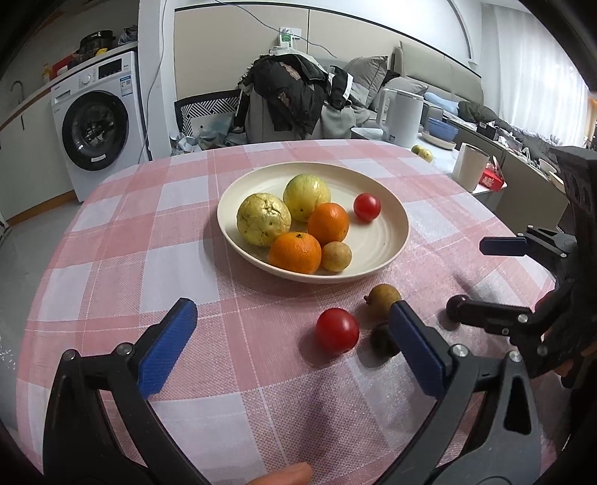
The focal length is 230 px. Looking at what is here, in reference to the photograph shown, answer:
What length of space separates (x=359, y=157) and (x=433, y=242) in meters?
0.27

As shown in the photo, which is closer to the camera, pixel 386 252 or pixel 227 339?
pixel 227 339

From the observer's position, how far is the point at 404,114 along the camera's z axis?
794mm

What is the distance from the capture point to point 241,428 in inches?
4.34

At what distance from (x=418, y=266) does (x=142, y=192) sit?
42.3 cm

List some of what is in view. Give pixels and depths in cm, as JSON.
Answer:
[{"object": "small brown fruit", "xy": [336, 256], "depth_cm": 20.3}, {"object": "brown round fruit", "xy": [383, 297], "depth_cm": 16.9}, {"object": "worktop", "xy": [149, 269], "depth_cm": 21.2}, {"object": "plate", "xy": [396, 239], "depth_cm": 24.1}, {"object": "red tomato", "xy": [337, 329], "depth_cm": 14.8}]

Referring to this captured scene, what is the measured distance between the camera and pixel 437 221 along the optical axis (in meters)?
0.30

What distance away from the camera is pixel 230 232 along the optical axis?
237 mm

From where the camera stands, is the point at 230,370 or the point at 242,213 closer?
the point at 230,370

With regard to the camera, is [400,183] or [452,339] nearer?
[452,339]

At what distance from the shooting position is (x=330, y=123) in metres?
1.25

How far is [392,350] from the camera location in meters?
0.14

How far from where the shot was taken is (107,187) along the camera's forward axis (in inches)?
13.55

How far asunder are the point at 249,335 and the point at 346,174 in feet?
0.87

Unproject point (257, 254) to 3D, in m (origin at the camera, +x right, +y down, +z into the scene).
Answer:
(-0.035, 0.019, 0.228)

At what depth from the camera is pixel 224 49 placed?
1327 mm

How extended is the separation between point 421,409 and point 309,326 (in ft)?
0.39

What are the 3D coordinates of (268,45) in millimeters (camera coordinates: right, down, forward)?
(-200, -1566, 1409)
